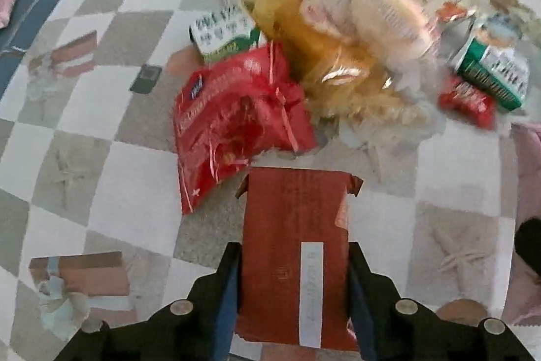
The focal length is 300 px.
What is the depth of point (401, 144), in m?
0.181
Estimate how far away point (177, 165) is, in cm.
17.7
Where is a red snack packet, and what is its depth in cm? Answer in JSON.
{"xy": [240, 106], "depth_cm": 13.8}
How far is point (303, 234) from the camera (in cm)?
10.6
